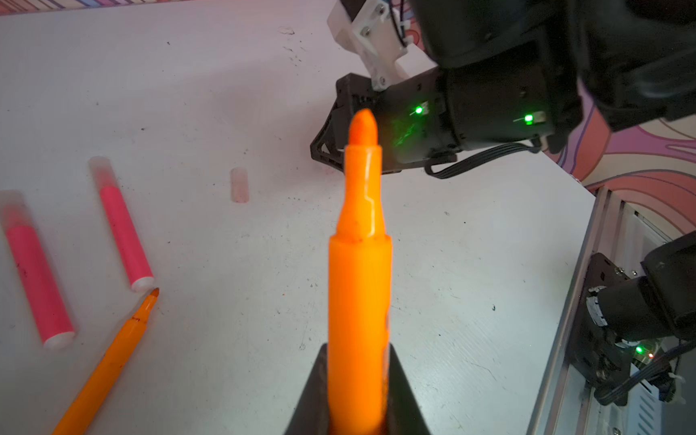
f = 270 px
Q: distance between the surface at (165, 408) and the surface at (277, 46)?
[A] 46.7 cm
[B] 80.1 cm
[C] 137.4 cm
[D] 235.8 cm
[A]

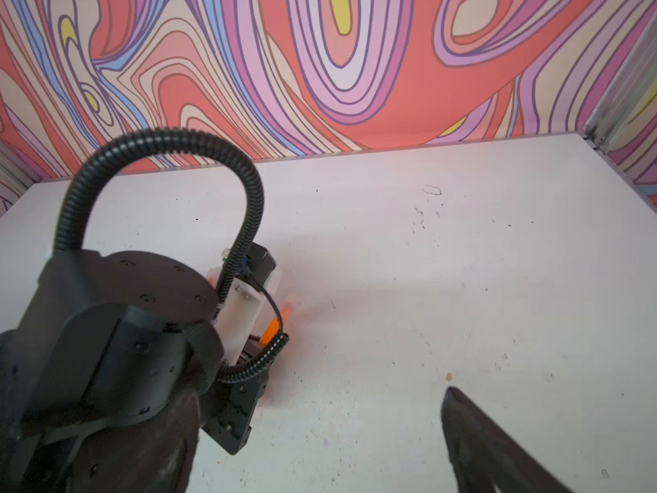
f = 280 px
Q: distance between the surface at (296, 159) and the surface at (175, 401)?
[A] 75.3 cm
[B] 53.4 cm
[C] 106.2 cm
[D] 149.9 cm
[B]

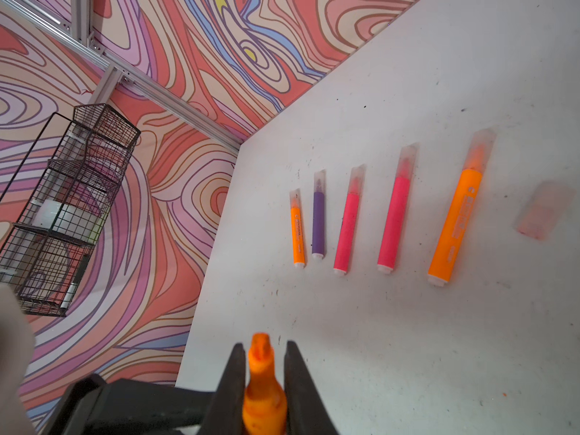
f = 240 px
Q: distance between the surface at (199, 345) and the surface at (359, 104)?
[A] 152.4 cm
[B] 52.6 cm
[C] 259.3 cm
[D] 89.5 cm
[B]

